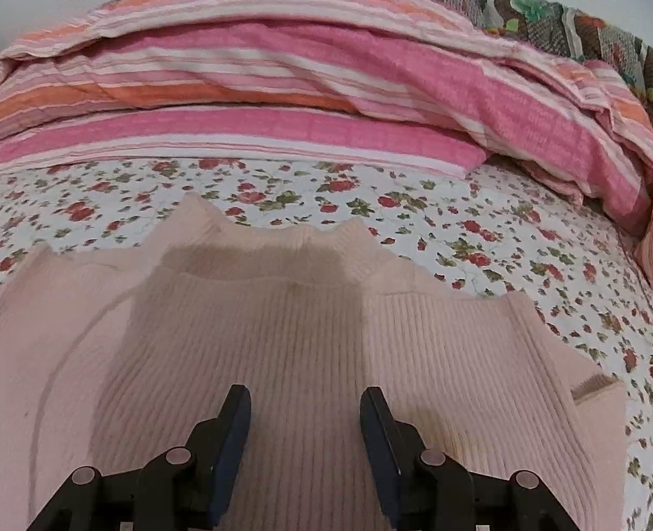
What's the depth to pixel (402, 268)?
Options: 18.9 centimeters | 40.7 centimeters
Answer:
18.9 centimeters
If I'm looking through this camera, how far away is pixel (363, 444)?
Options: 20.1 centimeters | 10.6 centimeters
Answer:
10.6 centimeters
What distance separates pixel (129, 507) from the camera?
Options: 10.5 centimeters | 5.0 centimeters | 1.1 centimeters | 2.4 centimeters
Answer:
5.0 centimeters
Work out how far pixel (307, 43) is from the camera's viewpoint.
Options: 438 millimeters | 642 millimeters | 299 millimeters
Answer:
299 millimeters
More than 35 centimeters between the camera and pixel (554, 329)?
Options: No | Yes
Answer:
No
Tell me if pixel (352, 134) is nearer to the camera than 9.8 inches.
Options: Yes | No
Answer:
No
